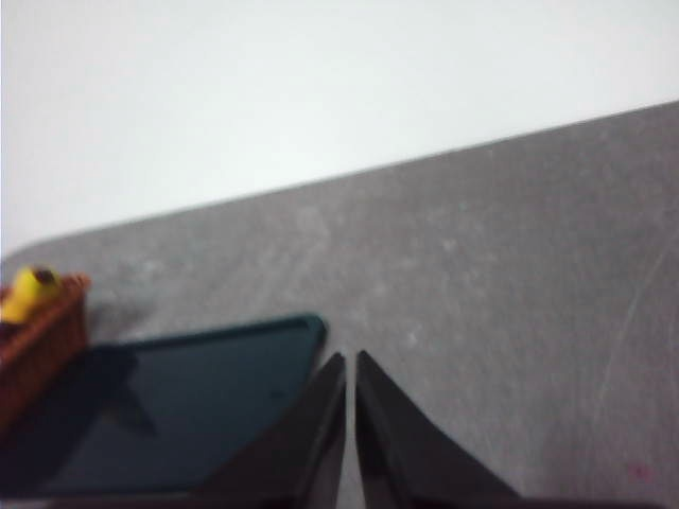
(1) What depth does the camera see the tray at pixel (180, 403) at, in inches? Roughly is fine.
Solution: I'd estimate 15 inches.
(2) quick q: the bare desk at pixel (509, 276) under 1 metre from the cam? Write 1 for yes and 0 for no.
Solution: 1
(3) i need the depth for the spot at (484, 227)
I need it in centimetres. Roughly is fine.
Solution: The depth is 48 centimetres.
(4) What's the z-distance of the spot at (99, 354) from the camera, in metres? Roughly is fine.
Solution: About 0.48 metres from the camera.
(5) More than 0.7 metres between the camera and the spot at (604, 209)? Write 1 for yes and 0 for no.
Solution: 0
